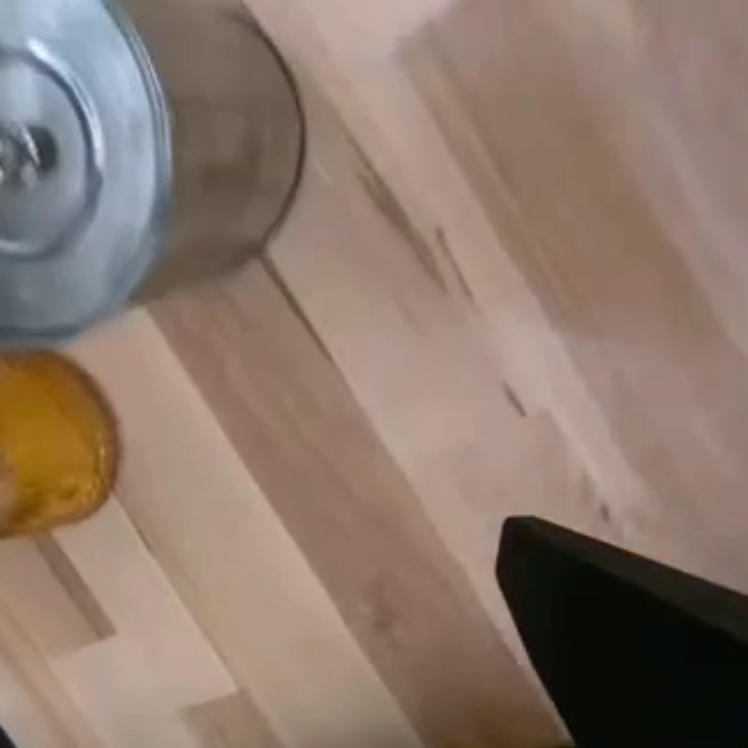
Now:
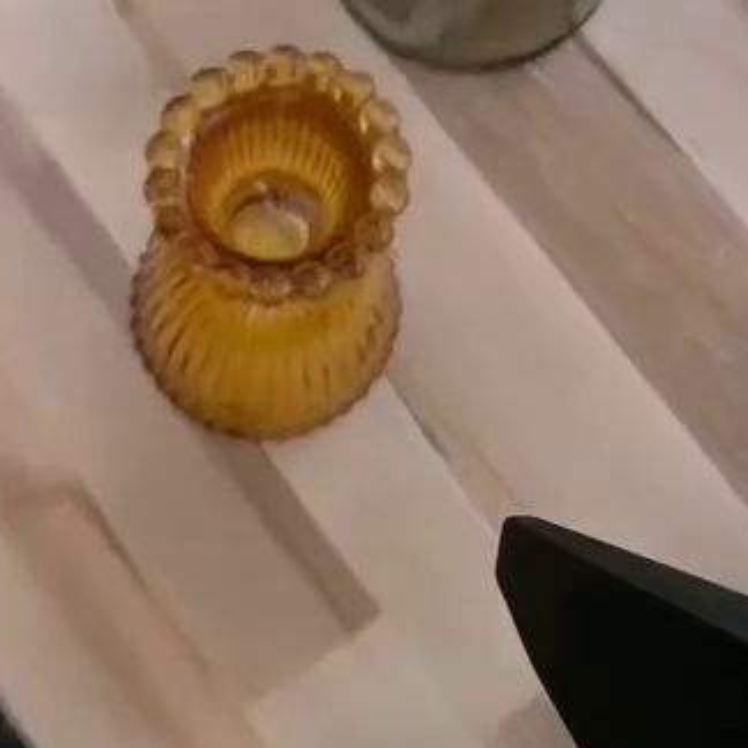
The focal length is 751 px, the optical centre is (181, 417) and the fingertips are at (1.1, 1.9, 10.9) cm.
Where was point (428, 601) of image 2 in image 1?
[143, 633]
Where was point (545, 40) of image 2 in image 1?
[231, 261]
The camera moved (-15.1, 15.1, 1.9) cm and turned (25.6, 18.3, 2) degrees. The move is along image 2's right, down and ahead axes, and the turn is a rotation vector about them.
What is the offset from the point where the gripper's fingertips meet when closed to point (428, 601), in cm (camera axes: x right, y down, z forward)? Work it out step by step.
Match in image 1: (143, 633)
Lens distortion: small
Corrected for the turn = (143, 633) rotated by (-25.6, -18.3, -2) degrees = (-148, 1138)
Disparity in x = -148 − 428 = -576 px
Pixels from centre = -148 − 181 = -329 px
Depth = (focal length × move right − pixels from centre × move ahead) / disparity = (751 × (-15.1) − (-329) × 1.9) / (-576) = (-11340.1 − (-625.1)) / (-576) = -10715 / (-576) = 18.6 cm
Right of the camera = (x − centre x) × depth / focal length = (428 − 181) × 18.6 / 751 = 6.1 cm
Down from the camera = (y − centre y) × depth / focal length = (601 − 417) × 18.6 / 751 = 4.6 cm
From the fingertips = (right, down, depth) − fingertips = (6.1, 4.6, 18.6) − (1.1, 1.9, 10.9) = (5.0, 2.7, 7.7) cm
Is that point where the fingertips would close? no
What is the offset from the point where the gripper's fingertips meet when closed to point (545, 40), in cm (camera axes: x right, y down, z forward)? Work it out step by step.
Match in image 1: (231, 261)
Lens distortion: small
Corrected for the turn = (231, 261) rotated by (-25.6, -18.3, -2) degrees = (-18, 609)
Disparity in y = 609 − 40 = 569 px
Pixels from centre = 609 − 417 = 192 px
Depth = (focal length × move down − pixels from centre × move ahead) / disparity = (751 × 15.1 − 192 × 1.9) / 569 = (11340.1 − 364.8) / 569 = 10975.3 / 569 = 19.3 cm
Right of the camera ≈ 9.4 cm
Down from the camera ≈ -9.9 cm
From the fingertips = (right, down, depth) − fingertips = (9.4, -9.9, 19.3) − (1.1, 1.9, 10.9) = (8.3, -11.8, 8.4) cm
Is that point where the fingertips would close? no
